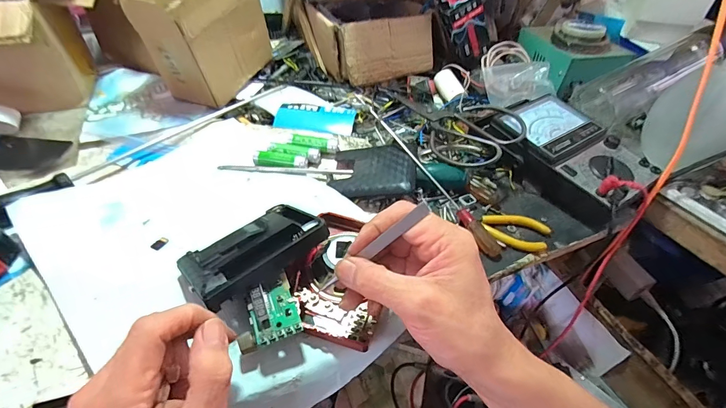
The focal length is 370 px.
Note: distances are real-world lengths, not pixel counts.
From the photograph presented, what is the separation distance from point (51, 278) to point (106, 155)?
0.19 m

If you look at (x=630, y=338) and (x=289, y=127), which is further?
(x=289, y=127)

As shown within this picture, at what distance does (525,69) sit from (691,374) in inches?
21.90

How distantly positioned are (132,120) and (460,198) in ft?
1.46

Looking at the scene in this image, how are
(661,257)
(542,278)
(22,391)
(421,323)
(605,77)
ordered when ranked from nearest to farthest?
(421,323)
(22,391)
(542,278)
(605,77)
(661,257)

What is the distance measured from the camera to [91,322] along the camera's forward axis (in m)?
0.30

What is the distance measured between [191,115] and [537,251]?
468 millimetres

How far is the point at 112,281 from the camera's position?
330 millimetres

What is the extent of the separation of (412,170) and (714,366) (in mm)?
590

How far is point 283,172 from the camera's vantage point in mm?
435

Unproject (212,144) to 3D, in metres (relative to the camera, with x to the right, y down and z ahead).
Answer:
(-0.192, -0.077, 0.472)

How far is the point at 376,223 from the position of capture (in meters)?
0.26

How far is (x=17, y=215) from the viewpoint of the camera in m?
0.36

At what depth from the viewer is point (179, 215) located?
39.3 cm

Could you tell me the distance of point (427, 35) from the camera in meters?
0.55

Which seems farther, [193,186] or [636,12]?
[636,12]

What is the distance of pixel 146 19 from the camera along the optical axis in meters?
0.44

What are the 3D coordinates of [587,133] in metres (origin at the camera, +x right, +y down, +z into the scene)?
(0.259, -0.082, 0.428)

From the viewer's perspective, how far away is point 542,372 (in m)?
0.24

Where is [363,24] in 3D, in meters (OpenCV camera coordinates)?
(0.001, -0.249, 0.515)

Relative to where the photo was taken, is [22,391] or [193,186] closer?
[22,391]

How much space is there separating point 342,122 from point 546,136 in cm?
25.1

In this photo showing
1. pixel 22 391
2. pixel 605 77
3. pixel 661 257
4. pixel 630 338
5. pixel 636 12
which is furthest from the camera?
pixel 661 257
